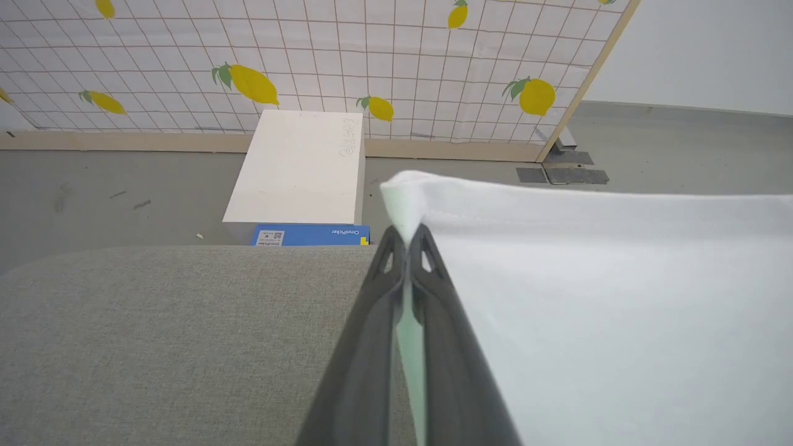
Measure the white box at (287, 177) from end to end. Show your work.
Physical size ≈ 23.7 cm
Opposite edges: (238, 176), (363, 180)
Apparent size = √((363 - 238)² + (180 - 176)²) = 125 px
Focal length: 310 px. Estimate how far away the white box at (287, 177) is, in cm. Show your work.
Depth = focal length × physical size / apparent size = 310 × 23.7 / 125 = 58.8 cm
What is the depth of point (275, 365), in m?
0.20
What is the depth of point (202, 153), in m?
0.80
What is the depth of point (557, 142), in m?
0.79
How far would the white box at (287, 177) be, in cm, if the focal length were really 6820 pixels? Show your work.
Depth = focal length × physical size / apparent size = 6820 × 23.7 / 125 = 1293.1 cm
